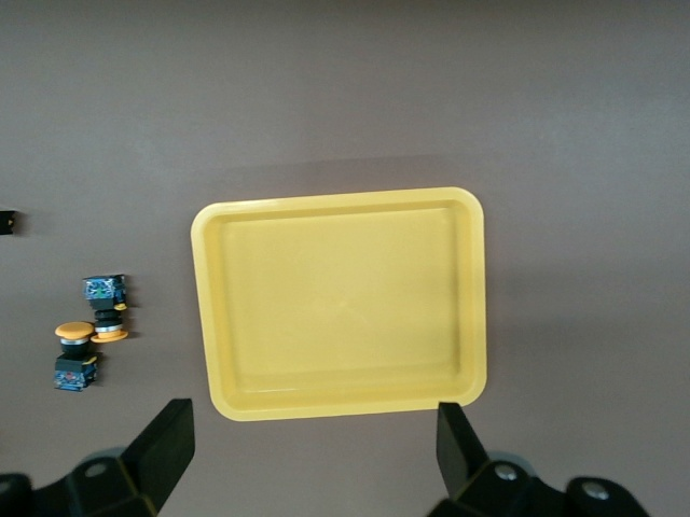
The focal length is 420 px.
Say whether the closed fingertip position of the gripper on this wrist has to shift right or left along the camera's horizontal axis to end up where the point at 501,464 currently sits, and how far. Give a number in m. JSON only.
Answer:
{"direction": "right", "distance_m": 0.051}

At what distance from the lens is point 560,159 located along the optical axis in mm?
491

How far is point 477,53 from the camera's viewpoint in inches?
18.72

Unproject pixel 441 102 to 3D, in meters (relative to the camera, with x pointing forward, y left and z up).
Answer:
(0.483, -0.109, 0.183)

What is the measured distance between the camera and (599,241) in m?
0.50

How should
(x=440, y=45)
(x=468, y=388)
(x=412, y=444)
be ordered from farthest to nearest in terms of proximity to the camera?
(x=412, y=444) → (x=468, y=388) → (x=440, y=45)

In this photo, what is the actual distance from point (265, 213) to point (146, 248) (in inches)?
6.26

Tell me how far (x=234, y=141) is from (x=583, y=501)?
1.568 ft

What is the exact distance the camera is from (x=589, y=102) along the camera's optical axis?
48.3 cm

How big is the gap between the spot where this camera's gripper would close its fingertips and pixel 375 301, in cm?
35.2

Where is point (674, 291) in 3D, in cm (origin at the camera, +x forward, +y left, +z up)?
(51.3, -40.6, -3.9)

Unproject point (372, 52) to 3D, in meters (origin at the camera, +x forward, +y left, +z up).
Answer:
(0.475, -0.028, 0.238)

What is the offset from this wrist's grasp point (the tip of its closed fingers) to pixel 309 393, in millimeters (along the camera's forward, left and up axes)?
(362, 37, -109)

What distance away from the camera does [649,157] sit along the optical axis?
49.1 cm

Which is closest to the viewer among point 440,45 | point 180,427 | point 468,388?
point 180,427

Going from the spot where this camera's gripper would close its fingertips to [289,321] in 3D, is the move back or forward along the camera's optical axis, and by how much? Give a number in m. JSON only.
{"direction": "forward", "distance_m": 0.353}

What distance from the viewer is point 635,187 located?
1.627 feet

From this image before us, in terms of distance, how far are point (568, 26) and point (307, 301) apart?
0.44 metres

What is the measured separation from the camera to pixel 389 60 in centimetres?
47.7

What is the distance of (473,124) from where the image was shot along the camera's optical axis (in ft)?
1.59

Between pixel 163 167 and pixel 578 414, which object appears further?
pixel 578 414

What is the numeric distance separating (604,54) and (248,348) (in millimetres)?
547

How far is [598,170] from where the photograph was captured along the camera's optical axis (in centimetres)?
49.3

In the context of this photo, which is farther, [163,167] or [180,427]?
[163,167]

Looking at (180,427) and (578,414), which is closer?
(180,427)

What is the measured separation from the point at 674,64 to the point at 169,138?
1.941 ft

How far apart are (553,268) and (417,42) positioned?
31.3cm
